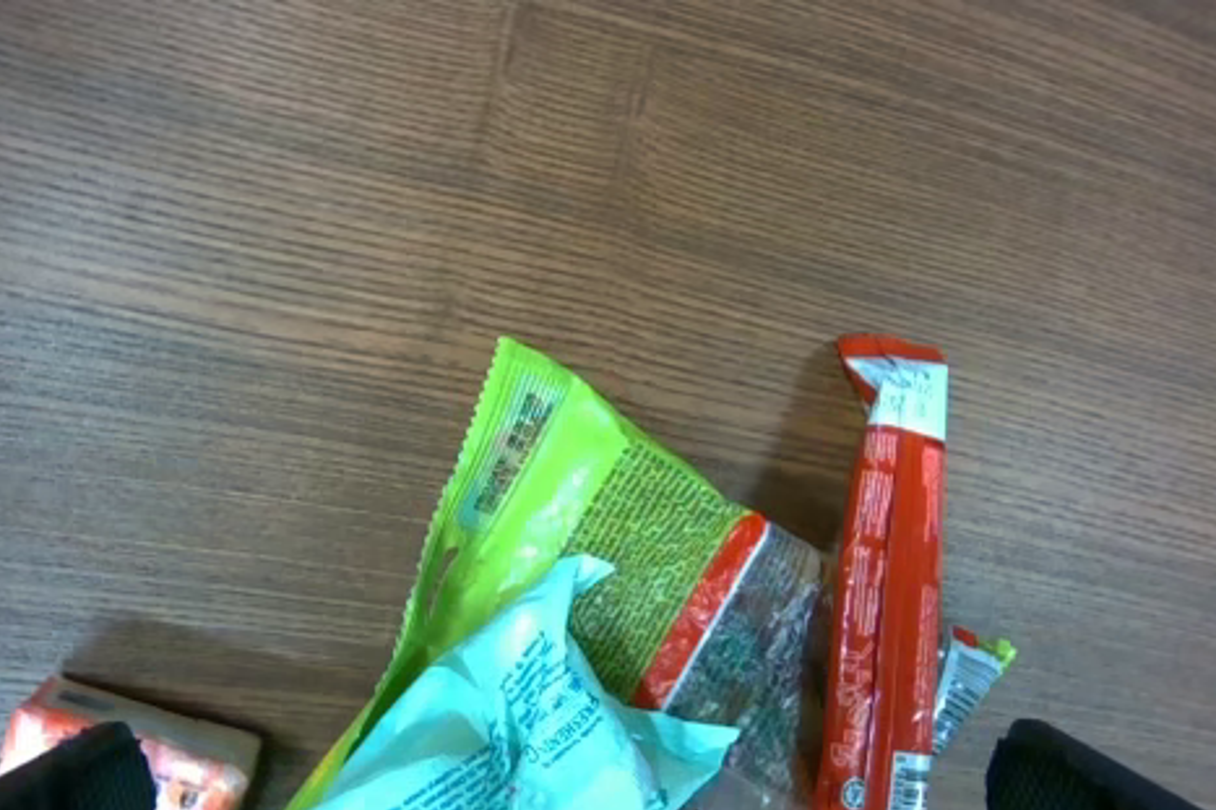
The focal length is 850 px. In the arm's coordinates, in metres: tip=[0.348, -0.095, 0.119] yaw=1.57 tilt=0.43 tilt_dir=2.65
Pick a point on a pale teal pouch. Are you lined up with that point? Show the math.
Pale teal pouch: at (511, 780)
Spot straight below the gripper: (470, 568)
Gap right in the image ≈ 0.005 m
Gap up in the image ≈ -0.038 m
Image right, in the arm's axes = (cos(yaw), sin(yaw)) = (cos(1.57), sin(1.57)) = (0.001, 1.000)
Image up, in the arm's axes = (-sin(yaw), cos(yaw)) = (-1.000, 0.001)
Move = gap right * image right + gap up * image up = 0.005 * (0.001, 1.000) + (-0.038) * (-1.000, 0.001) = (0.038, 0.005) m
Target = tip + move = (0.348, -0.095) + (0.038, 0.005) = (0.386, -0.090) m
Distance to move = sqrt(0.038^2 + 0.005^2) = 0.038 m
Lined up (within 0.02 m)? 0.038 >= 0.02, so no
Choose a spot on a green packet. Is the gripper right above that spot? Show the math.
Green packet: at (568, 485)
Spot straight below the gripper: (470, 568)
Gap right in the image ≈ 0.024 m
Gap up in the image ≈ 0.021 m
Image right, in the arm's axes = (cos(yaw), sin(yaw)) = (cos(1.57), sin(1.57)) = (0.001, 1.000)
Image up, in the arm's axes = (-sin(yaw), cos(yaw)) = (-1.000, 0.001)
Move = gap right * image right + gap up * image up = 0.024 * (0.001, 1.000) + 0.021 * (-1.000, 0.001) = (-0.021, 0.024) m
Target = tip + move = (0.348, -0.095) + (-0.021, 0.024) = (0.327, -0.071) m
Distance to move = sqrt((-0.021)^2 + 0.024^2) = 0.032 m
Lined up (within 0.02 m)? 0.032 >= 0.02, so no
